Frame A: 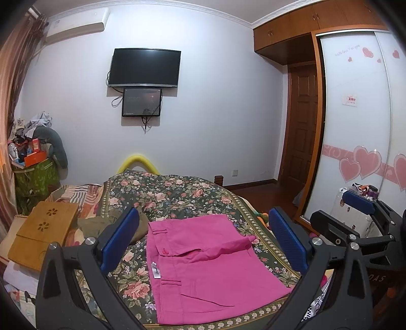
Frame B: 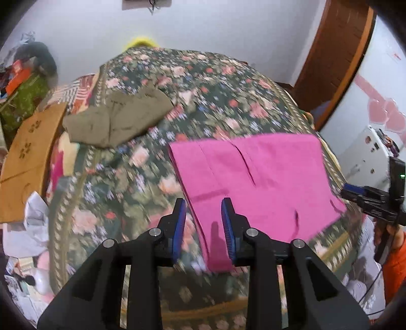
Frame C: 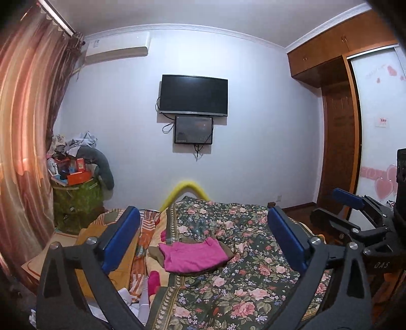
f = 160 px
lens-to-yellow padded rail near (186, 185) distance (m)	1.7
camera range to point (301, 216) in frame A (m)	1.3
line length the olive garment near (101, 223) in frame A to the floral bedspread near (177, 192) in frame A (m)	0.4
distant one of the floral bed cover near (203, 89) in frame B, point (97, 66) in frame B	point (97, 66) in frame B
